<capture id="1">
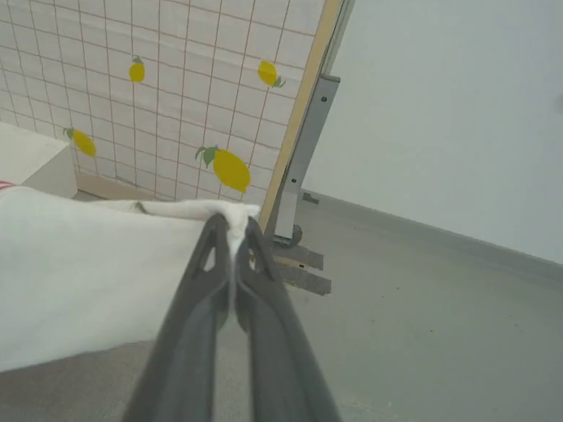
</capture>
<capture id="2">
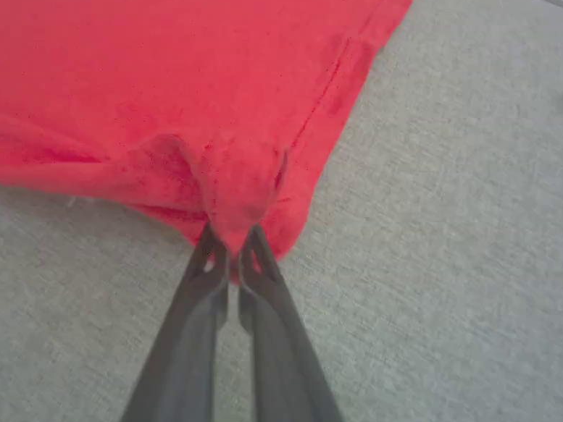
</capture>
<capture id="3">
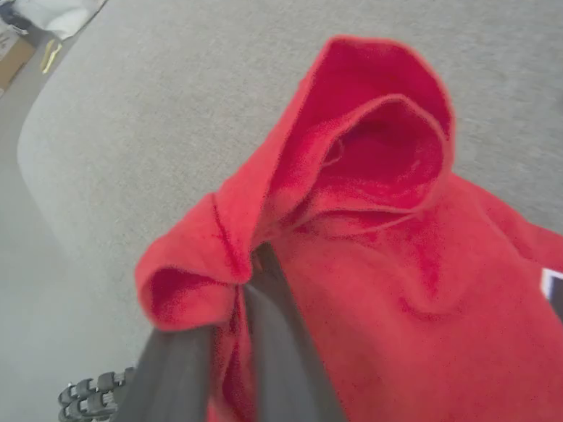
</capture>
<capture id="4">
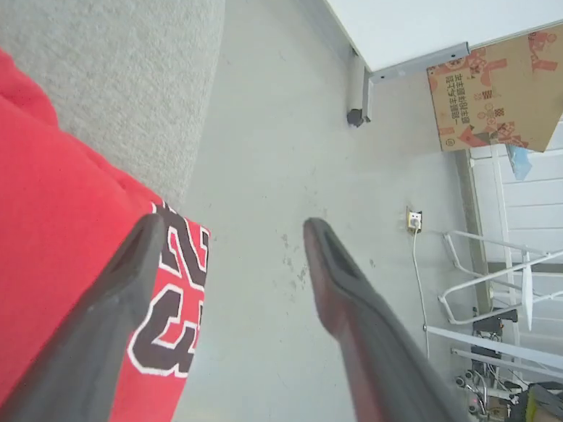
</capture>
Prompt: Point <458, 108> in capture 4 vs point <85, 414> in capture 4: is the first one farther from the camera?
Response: Yes

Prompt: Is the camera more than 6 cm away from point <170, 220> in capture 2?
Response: Yes

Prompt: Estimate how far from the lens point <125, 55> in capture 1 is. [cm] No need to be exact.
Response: 58 cm

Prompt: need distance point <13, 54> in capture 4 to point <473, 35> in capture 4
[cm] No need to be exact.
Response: 129 cm

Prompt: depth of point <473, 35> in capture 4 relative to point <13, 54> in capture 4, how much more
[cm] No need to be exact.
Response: 100 cm

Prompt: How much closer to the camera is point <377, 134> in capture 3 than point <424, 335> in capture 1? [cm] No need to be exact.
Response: 70 cm

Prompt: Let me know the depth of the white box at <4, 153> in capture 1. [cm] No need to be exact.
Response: 66 cm

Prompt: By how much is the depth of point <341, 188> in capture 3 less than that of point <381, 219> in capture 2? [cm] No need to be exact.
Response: 5 cm

